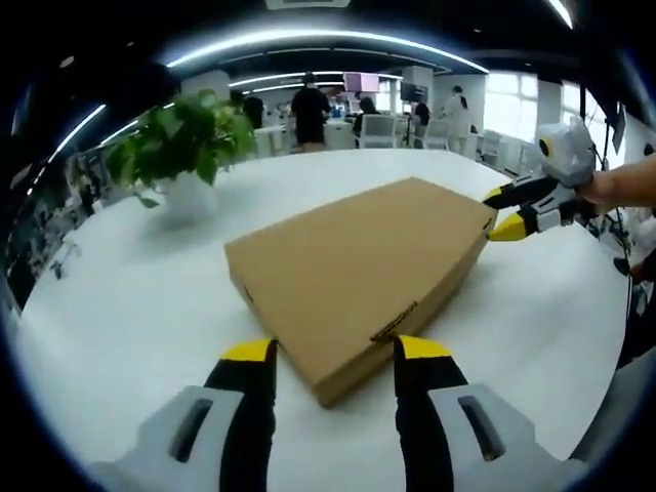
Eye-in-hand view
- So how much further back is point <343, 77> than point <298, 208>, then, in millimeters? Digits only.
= 2072
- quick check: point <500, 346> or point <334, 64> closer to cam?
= point <500, 346>
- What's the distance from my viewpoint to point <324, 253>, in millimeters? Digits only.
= 166
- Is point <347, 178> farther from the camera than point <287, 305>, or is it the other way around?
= point <347, 178>
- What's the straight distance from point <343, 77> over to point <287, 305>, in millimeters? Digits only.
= 3476
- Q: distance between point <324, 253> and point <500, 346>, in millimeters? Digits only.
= 218
